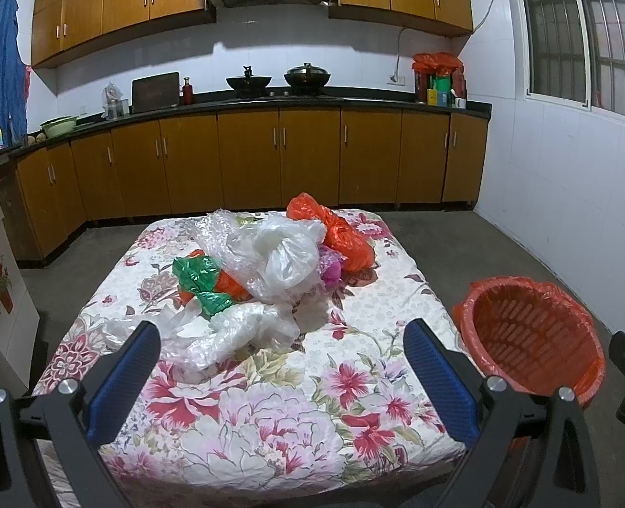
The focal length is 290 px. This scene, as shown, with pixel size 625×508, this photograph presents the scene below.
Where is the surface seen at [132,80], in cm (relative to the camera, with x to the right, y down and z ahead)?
(-143.2, -141.8, 174.5)

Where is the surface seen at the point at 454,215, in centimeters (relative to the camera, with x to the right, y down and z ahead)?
(107.9, -28.0, 201.6)

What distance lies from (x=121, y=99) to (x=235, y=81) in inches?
38.20

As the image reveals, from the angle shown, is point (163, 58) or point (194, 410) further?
point (163, 58)

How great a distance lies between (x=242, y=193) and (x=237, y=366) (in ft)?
5.409

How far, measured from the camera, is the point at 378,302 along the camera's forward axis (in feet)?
1.346

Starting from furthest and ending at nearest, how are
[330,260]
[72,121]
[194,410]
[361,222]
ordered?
[72,121] → [361,222] → [330,260] → [194,410]

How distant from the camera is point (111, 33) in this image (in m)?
1.264

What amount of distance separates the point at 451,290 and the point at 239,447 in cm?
124.6

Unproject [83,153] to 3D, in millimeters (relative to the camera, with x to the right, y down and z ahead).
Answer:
(-1574, -692, 1483)

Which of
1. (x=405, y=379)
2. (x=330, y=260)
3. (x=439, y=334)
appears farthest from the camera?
(x=330, y=260)

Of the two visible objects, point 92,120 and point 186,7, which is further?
point 92,120

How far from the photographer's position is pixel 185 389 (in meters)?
0.269

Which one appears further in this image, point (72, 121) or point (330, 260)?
point (72, 121)

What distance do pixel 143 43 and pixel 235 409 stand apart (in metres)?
2.612

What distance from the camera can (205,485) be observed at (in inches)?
7.45

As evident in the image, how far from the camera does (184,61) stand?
5.781ft

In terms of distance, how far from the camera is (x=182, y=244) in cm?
54.9

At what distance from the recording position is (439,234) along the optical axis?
174.9 cm

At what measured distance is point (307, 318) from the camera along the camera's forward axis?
15.06 inches

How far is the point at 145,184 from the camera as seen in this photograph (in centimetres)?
168.8

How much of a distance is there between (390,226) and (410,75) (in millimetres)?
1365

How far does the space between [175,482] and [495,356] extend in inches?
22.82
